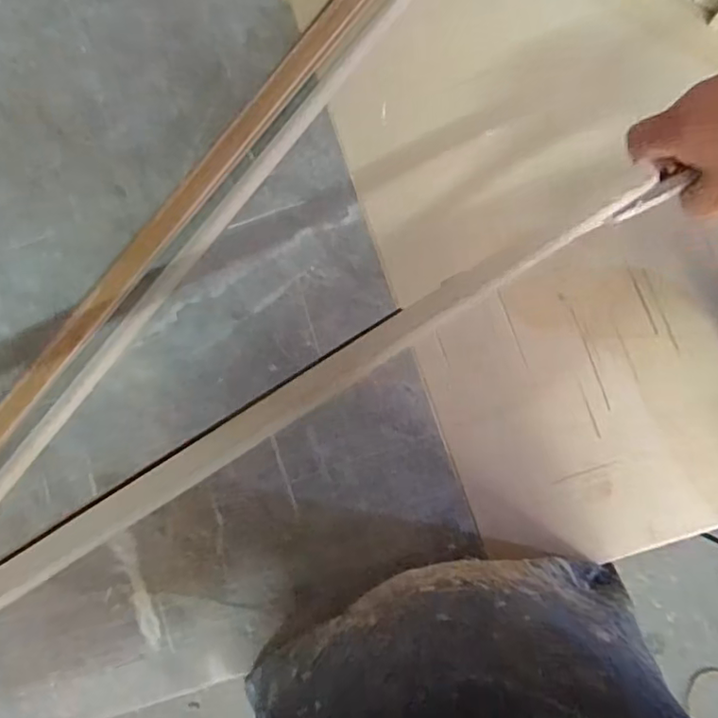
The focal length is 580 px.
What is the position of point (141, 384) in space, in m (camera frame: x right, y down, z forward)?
(-0.250, 0.024, 0.651)

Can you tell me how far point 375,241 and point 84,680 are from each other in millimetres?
588

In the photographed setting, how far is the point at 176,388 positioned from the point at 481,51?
1.703 ft

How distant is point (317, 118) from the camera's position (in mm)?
645

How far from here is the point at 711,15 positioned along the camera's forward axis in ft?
2.040

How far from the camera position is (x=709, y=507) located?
63.3 centimetres

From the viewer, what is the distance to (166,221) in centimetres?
62.4

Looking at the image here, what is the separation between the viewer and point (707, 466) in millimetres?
635

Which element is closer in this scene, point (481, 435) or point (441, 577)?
point (441, 577)

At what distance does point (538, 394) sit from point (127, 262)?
18.85 inches

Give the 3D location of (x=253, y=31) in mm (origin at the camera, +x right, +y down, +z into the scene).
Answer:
(-129, -399, 648)

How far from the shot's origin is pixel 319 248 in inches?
25.31

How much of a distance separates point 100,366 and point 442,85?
50.8cm

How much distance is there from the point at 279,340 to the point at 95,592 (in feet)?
1.139

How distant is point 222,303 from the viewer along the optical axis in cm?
64.6

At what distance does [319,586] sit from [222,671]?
135 millimetres

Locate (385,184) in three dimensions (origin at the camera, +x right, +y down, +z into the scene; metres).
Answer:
(0.029, -0.203, 0.639)

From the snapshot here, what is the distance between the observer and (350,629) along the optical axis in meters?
0.439

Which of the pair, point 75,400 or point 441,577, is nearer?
point 441,577

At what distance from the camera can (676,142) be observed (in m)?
0.370
